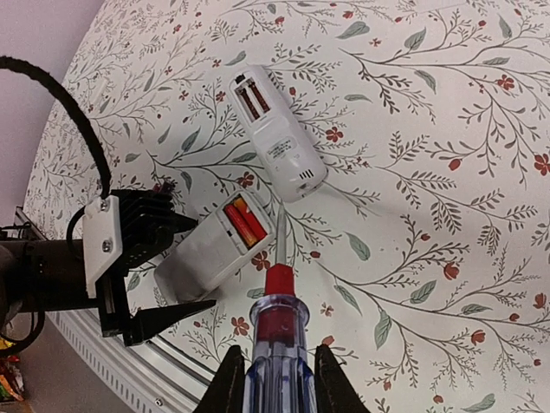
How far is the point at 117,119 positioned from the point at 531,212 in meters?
0.49

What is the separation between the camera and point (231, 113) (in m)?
0.29

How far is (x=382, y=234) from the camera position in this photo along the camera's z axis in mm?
211

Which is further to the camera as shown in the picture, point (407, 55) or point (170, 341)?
point (170, 341)

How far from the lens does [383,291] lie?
204 millimetres

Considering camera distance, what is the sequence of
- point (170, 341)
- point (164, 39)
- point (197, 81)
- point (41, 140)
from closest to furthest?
point (170, 341) < point (197, 81) < point (164, 39) < point (41, 140)

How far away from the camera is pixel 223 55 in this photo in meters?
0.31

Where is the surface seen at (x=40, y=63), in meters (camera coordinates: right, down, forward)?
(-0.561, -0.340, 0.494)

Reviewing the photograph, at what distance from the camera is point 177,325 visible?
27.5 cm

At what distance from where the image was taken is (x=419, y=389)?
0.18 m

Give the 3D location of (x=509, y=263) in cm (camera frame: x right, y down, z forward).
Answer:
(17.1, 4.2, 16.6)

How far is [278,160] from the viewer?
0.761 ft

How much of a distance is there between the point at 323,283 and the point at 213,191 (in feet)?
0.44

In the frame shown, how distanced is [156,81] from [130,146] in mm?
95

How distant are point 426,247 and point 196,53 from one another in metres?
0.33

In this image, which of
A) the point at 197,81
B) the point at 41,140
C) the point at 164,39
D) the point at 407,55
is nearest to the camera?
the point at 407,55

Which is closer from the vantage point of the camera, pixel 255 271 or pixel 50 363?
pixel 255 271

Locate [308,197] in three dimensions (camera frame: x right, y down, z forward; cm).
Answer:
(2.7, -0.7, 24.0)

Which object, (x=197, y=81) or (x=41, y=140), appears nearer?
(x=197, y=81)

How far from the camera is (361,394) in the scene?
0.638 ft

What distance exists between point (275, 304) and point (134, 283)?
0.26 meters

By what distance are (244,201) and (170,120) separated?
15.9cm

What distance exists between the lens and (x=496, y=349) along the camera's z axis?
0.16 meters
